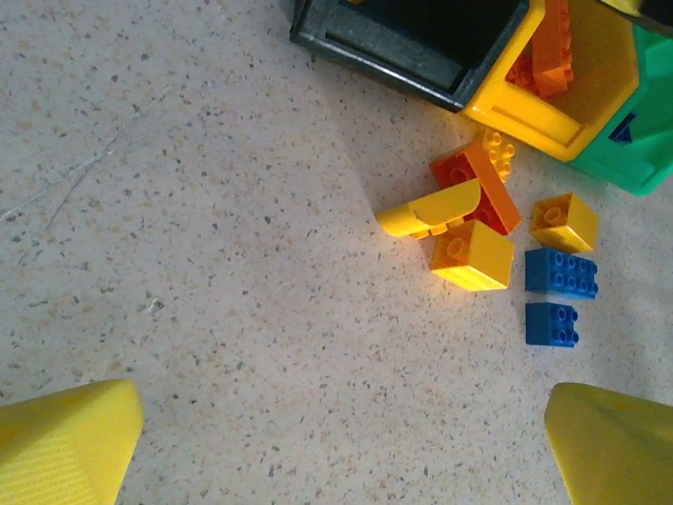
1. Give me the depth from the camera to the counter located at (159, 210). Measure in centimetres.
Close to 18.8 centimetres.
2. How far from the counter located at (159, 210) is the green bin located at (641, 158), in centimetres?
Close to 38.8 centimetres.
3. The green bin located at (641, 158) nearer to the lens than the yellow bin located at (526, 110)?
no
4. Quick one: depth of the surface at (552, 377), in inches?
Somewhere near 12.5 inches.
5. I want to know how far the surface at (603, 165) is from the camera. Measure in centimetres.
The camera is 33.3 centimetres from the surface at (603, 165).
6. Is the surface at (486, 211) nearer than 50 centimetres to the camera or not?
yes
